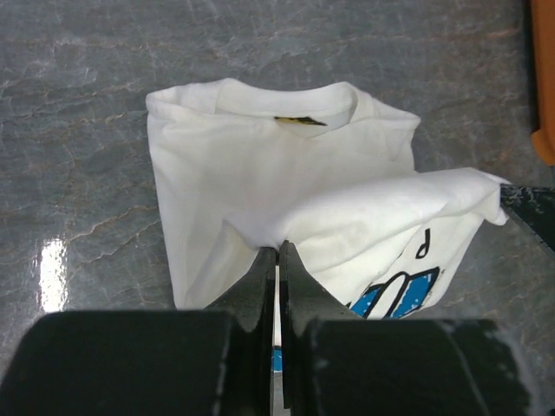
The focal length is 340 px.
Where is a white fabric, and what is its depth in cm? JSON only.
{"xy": [249, 181], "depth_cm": 30.3}
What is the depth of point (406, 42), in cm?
40.2
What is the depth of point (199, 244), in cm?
28.1
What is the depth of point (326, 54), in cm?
35.5
